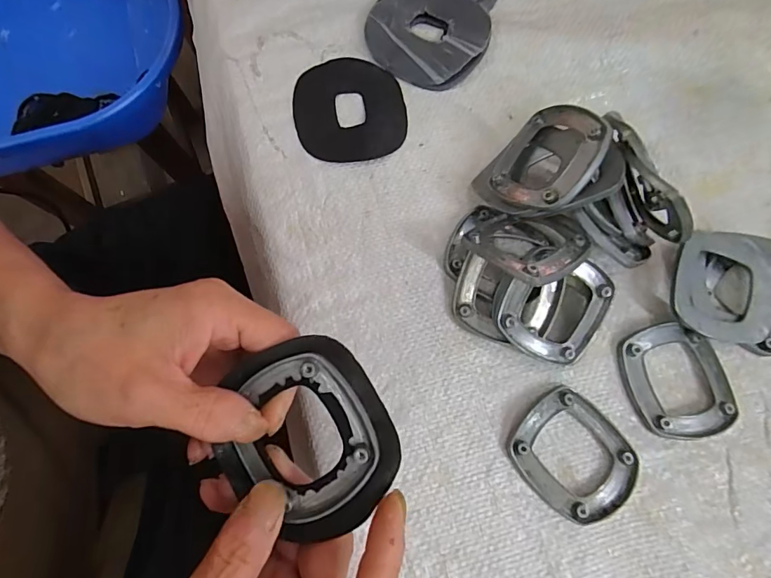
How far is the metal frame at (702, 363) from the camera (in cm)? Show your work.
Opposite edges: (651, 326), (699, 438)
Real size ≈ 7.0 cm
Apparent size = sqrt((699 - 651)^2 + (438 - 326)^2) = 122 px
Focal length ≈ 440 px
Distance = focal length * real size / apparent size = 440 * 7.0 / 122 = 25.2 cm
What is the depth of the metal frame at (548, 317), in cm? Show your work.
Opposite edges: (494, 303), (611, 303)
Real size ≈ 6.6 cm
Apparent size = 611 - 494 = 117 px
Distance = focal length * real size / apparent size = 440 * 6.6 / 117 = 24.8 cm
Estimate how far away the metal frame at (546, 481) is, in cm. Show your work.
Opposite edges: (527, 411), (622, 506)
Real size ≈ 7.3 cm
Apparent size = sqrt((622 - 527)^2 + (506 - 411)^2) = 134 px
Distance = focal length * real size / apparent size = 440 * 7.3 / 134 = 24.0 cm
